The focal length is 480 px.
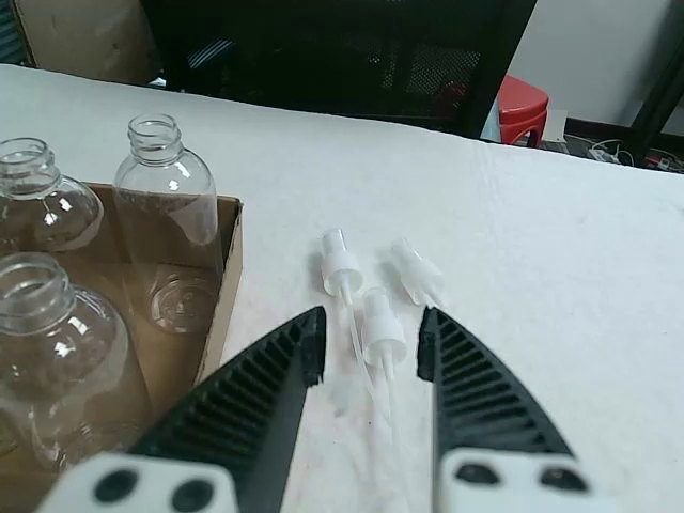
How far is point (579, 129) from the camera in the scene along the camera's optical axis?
1.90 metres

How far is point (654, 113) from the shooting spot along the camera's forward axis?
1689 millimetres

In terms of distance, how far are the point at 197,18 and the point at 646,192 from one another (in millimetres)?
564

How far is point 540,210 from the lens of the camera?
0.42 meters

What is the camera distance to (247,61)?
2.179 feet

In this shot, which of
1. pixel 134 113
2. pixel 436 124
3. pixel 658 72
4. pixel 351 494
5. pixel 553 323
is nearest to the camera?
pixel 351 494

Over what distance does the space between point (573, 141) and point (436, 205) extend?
1.73 meters

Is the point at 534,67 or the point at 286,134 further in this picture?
the point at 534,67

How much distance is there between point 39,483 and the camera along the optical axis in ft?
0.70

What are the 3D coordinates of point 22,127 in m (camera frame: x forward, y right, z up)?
(0.416, -0.268, 0.105)

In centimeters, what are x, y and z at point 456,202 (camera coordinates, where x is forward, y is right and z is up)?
(41.1, 10.3, 4.1)

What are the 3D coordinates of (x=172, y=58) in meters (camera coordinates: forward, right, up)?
(0.682, -0.228, 0.270)

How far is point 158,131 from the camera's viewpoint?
0.687 feet

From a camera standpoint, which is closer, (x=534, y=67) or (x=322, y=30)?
(x=322, y=30)

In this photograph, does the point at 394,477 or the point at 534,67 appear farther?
the point at 534,67

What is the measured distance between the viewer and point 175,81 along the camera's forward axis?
701mm

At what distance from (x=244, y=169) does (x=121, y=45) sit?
105.1 centimetres

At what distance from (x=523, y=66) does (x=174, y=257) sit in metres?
1.84

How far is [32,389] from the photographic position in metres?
0.19

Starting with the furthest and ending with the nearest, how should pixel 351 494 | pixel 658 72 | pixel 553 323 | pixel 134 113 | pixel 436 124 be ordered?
pixel 658 72
pixel 436 124
pixel 134 113
pixel 553 323
pixel 351 494

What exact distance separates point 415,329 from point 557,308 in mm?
104

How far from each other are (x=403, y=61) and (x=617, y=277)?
39.0 centimetres

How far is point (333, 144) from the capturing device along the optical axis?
1.506 feet
